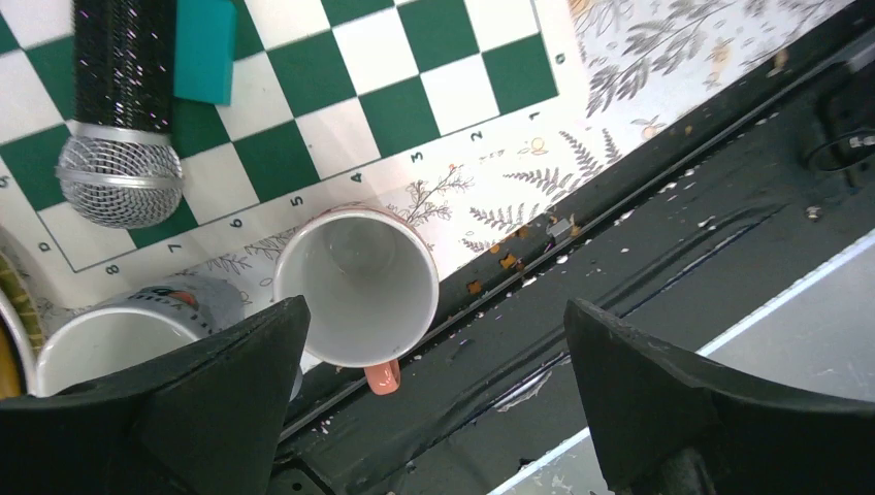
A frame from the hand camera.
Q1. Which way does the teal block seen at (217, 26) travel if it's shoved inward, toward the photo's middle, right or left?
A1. Right

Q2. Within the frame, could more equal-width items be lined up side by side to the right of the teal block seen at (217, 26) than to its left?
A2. Yes

